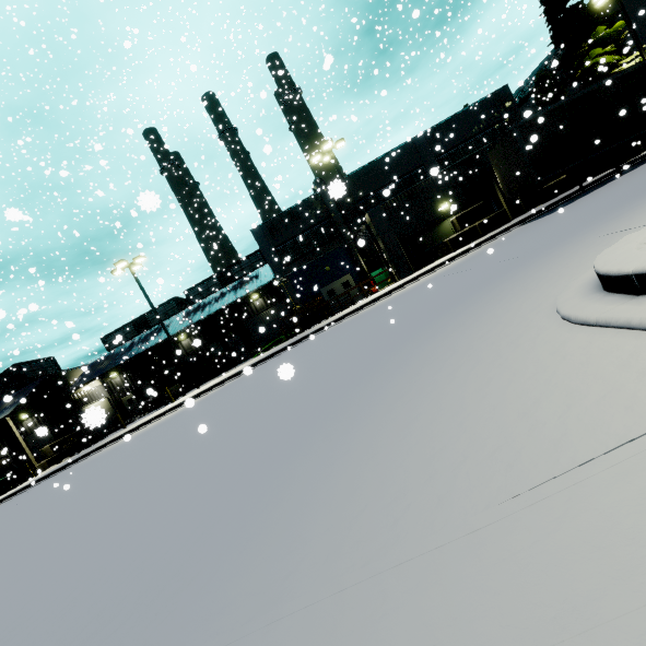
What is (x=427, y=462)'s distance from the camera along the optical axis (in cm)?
214

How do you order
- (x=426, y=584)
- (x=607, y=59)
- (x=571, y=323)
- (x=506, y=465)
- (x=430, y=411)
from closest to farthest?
(x=426, y=584)
(x=506, y=465)
(x=430, y=411)
(x=571, y=323)
(x=607, y=59)

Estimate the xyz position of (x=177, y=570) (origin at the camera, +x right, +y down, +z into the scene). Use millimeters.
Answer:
(-1037, 1763, 2413)

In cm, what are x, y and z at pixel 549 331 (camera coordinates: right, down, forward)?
(203, 8, 319)

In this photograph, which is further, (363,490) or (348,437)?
(348,437)

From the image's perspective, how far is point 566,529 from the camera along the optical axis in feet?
4.21

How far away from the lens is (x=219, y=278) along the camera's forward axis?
1652 inches

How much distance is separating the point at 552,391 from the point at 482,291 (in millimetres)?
4754

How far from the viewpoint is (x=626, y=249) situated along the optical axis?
128 inches

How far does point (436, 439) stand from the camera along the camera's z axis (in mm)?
2349

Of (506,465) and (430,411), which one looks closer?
(506,465)

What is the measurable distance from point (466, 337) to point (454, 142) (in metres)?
32.3

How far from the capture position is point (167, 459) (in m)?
6.60

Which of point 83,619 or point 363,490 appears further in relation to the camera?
point 83,619

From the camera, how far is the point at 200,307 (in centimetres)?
3685

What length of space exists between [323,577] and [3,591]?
477cm

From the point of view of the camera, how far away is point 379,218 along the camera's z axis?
2318cm

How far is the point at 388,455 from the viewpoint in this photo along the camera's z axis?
2472 mm

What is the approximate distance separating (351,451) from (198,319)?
108ft

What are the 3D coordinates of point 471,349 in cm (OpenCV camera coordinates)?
(160, 29, 380)

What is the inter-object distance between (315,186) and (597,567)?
1257 inches

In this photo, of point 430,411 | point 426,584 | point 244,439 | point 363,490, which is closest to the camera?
point 426,584

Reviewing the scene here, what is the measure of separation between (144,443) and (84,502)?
495cm
